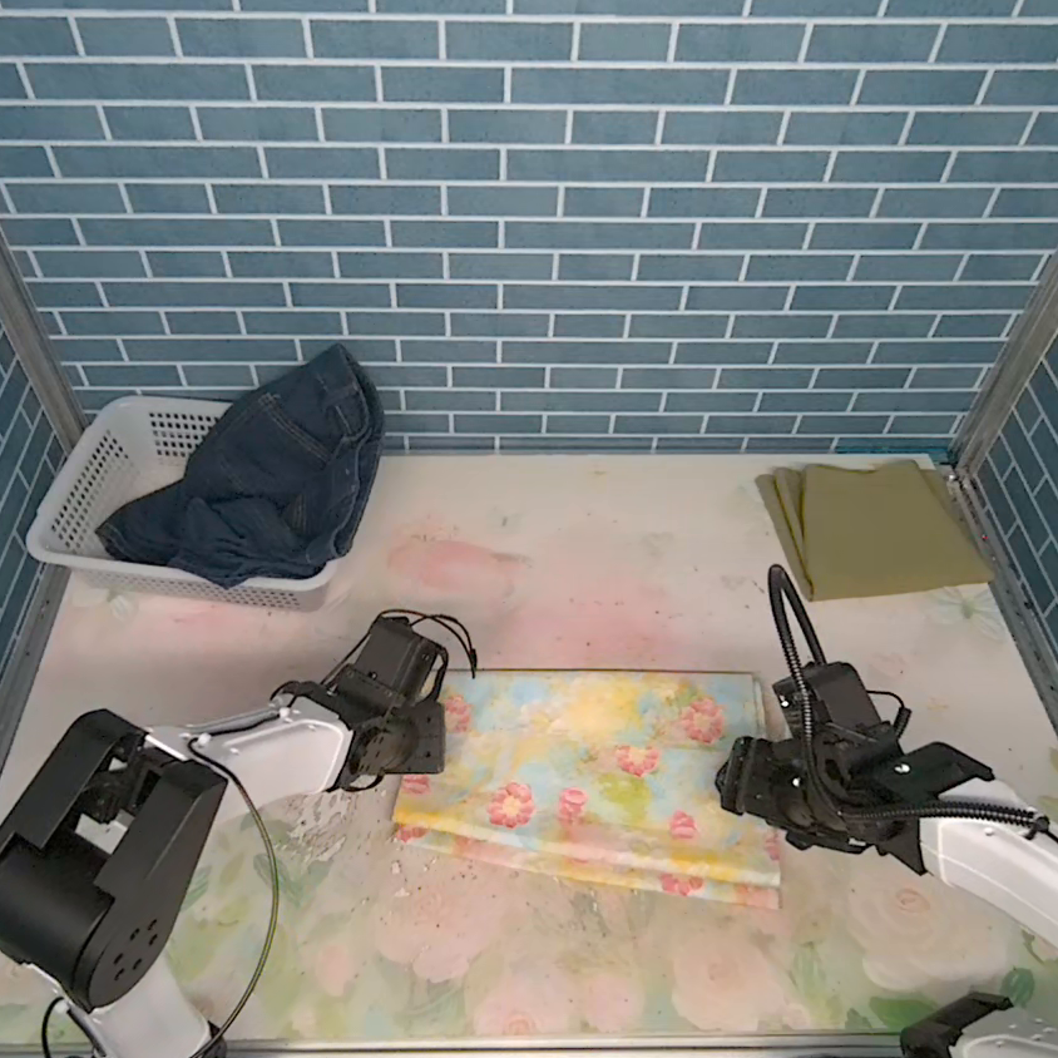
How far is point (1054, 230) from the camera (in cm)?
102.7
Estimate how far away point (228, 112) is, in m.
0.919
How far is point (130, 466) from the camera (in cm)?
117.6
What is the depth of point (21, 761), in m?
0.962
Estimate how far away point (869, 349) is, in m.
1.156
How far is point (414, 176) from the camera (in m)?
0.975
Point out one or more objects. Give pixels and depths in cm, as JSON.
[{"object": "olive green skirt", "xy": [896, 527], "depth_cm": 114.1}, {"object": "blue denim skirt", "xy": [286, 475], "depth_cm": 116.2}, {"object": "white plastic laundry basket", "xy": [136, 439], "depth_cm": 117.0}]
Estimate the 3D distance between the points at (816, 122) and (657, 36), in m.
0.191
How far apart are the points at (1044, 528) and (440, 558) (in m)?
0.735
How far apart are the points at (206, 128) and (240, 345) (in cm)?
27.4
